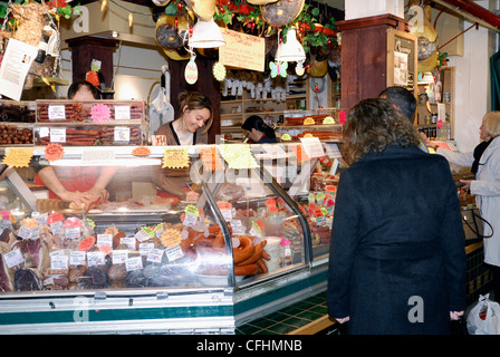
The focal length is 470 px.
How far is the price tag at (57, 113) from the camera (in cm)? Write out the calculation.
Edge pixels: (47, 112), (65, 112)
Physical size ≈ 12.0 cm
Apparent size = 65 - 47 = 18 px
Distance = focal length × physical size / apparent size = 470 × 12.0 / 18 = 313.3 cm
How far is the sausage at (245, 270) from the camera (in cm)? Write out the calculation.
Edge pixels: (234, 271), (259, 269)
Physical size ≈ 14.3 cm
Apparent size = √((259 - 234)² + (271 - 269)²) = 25 px
Distance = focal length × physical size / apparent size = 470 × 14.3 / 25 = 268.8 cm
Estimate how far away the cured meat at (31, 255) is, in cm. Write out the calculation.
Edge pixels: (12, 248), (49, 248)
Physical size ≈ 22.1 cm
Apparent size = 49 - 12 = 37 px
Distance = focal length × physical size / apparent size = 470 × 22.1 / 37 = 280.7 cm
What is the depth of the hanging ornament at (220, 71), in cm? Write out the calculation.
Edge pixels: (219, 62), (219, 81)
Physical size ≈ 21.4 cm
Apparent size = 81 - 62 = 19 px
Distance = focal length × physical size / apparent size = 470 × 21.4 / 19 = 529.4 cm
